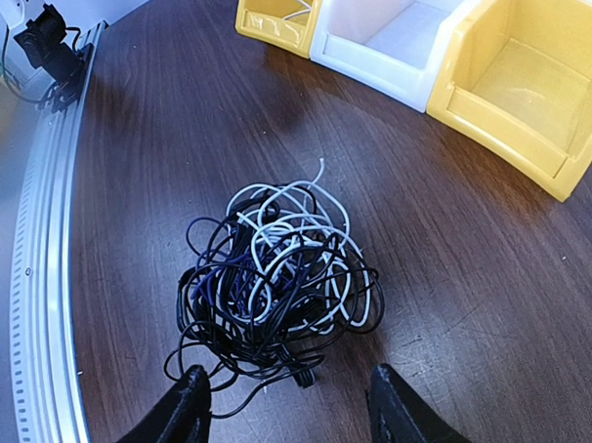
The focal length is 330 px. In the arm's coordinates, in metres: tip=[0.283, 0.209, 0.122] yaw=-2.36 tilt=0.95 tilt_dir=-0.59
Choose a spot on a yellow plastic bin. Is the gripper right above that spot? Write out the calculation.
Yellow plastic bin: at (512, 89)
Spot straight below the gripper: (338, 377)
Error right in the image ≈ 0.182 m
Error up in the image ≈ 0.204 m
Image right, in the arm's axes = (cos(yaw), sin(yaw)) = (cos(-2.36), sin(-2.36)) = (-0.710, -0.704)
Image up, in the arm's axes = (-sin(yaw), cos(yaw)) = (0.704, -0.710)
Move = error right × image right + error up × image up = 0.182 × (-0.710, -0.704) + 0.204 × (0.704, -0.710) = (0.014, -0.273) m
Target = tip + move = (0.283, 0.209) + (0.014, -0.273) = (0.297, -0.064) m
Distance to move = √(0.014² + (-0.273)²) = 0.273 m
Lined up (within 0.02 m)? 0.273 ≥ 0.02, so no
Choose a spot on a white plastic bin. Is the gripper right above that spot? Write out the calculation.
White plastic bin: at (387, 25)
Spot straight below the gripper: (338, 377)
Error right in the image ≈ 0.089 m
Error up in the image ≈ 0.323 m
Image right, in the arm's axes = (cos(yaw), sin(yaw)) = (cos(-2.36), sin(-2.36)) = (-0.710, -0.704)
Image up, in the arm's axes = (-sin(yaw), cos(yaw)) = (0.704, -0.710)
Move = error right × image right + error up × image up = 0.089 × (-0.710, -0.704) + 0.323 × (0.704, -0.710) = (0.164, -0.292) m
Target = tip + move = (0.283, 0.209) + (0.164, -0.292) = (0.447, -0.083) m
Distance to move = √(0.164² + (-0.292)²) = 0.335 m
Lined up (within 0.02 m)? 0.335 ≥ 0.02, so no
